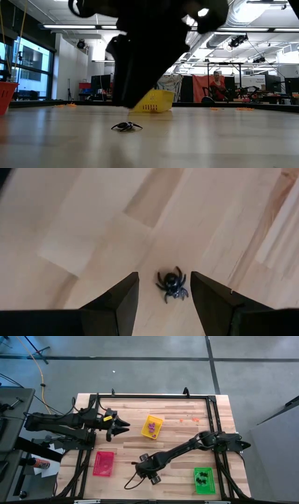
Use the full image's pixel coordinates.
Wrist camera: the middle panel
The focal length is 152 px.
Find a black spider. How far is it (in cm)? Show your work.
Location: (171, 282)
Endpoints: (160, 289), (185, 281)
Span in the image = √((185 − 160)² + (289 − 281)²) = 26 px
Physical span ≈ 2.3 cm
Depth = focal length × physical span ÷ span in the image = 152 × 2.3 ÷ 26 = 13.4 cm
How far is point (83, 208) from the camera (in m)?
0.134
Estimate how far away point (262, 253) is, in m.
0.138
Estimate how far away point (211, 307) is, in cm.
7.4
